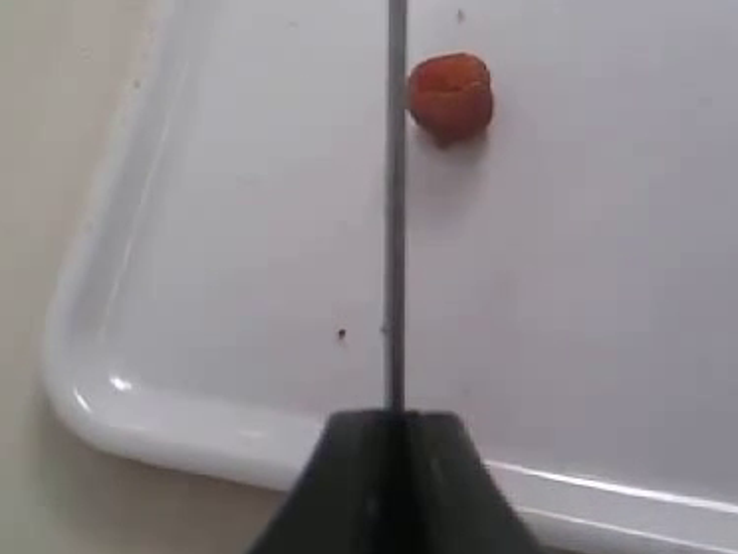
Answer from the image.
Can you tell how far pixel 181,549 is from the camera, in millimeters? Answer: 241 mm.
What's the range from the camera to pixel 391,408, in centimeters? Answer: 23.7 cm.
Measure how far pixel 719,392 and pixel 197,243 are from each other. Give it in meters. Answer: 0.139 m.
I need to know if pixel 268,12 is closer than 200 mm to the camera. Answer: No.
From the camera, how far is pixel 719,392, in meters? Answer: 0.231 m.
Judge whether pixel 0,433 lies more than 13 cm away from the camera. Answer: Yes.
